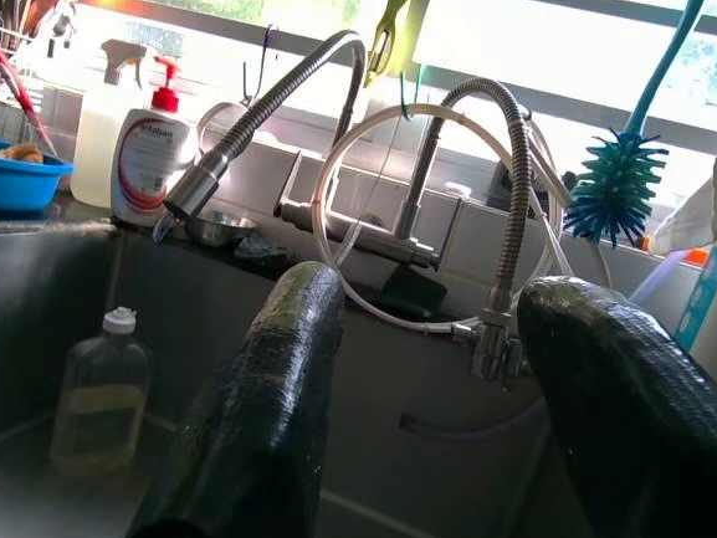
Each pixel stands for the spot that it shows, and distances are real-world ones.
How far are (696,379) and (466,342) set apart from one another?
0.327 metres

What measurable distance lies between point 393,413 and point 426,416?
3.6 cm

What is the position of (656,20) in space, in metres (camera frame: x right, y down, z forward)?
(0.301, -0.251, 0.492)

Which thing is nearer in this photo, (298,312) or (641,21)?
(298,312)

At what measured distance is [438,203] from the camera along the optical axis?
536 millimetres

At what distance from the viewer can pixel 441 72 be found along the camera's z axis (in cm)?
54.6

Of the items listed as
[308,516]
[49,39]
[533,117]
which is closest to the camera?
[308,516]

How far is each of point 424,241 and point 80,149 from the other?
0.439m

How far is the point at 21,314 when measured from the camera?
1.598 ft

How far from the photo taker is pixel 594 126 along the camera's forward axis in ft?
1.686

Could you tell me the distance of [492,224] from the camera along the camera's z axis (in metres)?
0.537

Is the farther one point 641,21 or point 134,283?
point 134,283

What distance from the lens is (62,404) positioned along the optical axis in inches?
18.97

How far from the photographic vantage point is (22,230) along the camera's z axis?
465 millimetres

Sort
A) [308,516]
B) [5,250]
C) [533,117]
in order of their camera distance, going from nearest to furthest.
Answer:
[308,516]
[5,250]
[533,117]

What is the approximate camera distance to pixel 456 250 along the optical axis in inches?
21.53

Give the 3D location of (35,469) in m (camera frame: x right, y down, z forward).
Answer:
(-0.324, 0.200, 0.488)

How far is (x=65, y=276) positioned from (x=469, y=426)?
1.494ft

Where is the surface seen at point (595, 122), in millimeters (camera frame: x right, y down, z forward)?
(248, -154, 513)

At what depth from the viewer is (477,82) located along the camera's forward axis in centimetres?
46.1

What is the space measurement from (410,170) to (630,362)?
0.490 metres

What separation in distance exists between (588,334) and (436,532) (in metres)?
0.536
